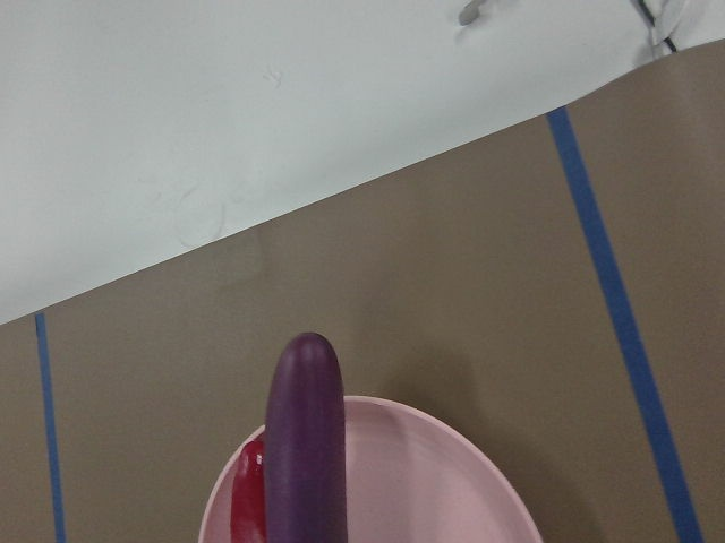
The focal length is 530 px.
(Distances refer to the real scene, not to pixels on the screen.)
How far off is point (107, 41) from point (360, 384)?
0.51 meters

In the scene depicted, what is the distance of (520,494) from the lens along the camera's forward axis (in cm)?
27.0

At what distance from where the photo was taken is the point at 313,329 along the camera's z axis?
0.33 metres

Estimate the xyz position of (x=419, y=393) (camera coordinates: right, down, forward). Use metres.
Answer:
(0.032, 0.067, 0.296)

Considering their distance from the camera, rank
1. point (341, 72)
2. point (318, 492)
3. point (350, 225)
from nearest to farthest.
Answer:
point (318, 492) → point (350, 225) → point (341, 72)

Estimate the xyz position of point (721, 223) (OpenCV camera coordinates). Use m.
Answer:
(0.170, -0.024, 0.249)

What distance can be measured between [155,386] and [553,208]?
0.29 metres

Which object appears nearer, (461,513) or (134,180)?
(461,513)

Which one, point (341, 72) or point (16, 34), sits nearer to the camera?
point (341, 72)

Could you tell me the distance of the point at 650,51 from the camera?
1.176 ft

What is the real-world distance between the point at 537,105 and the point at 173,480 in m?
0.37

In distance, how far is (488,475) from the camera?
25.3 centimetres

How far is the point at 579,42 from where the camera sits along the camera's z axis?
1.241ft

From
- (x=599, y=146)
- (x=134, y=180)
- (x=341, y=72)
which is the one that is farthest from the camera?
(x=134, y=180)

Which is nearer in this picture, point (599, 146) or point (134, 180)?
point (599, 146)

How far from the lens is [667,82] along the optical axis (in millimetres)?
263

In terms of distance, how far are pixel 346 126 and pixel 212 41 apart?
184 mm

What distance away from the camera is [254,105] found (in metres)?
0.49

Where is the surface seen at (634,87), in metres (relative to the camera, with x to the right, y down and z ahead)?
(0.140, -0.096, 0.269)

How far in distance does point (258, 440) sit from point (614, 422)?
18.7 centimetres

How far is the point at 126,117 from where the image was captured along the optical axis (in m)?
0.55

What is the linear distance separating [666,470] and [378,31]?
38.1cm

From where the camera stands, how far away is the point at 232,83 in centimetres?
50.1
